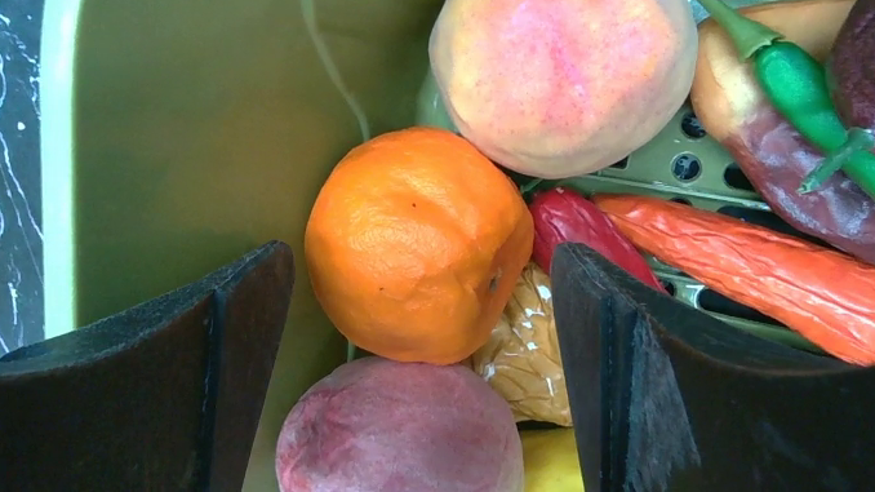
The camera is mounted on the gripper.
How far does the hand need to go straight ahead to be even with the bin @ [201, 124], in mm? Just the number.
5

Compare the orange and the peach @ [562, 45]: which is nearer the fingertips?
orange

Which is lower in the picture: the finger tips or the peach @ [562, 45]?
the finger tips

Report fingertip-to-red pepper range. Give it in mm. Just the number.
63

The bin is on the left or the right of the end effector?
left

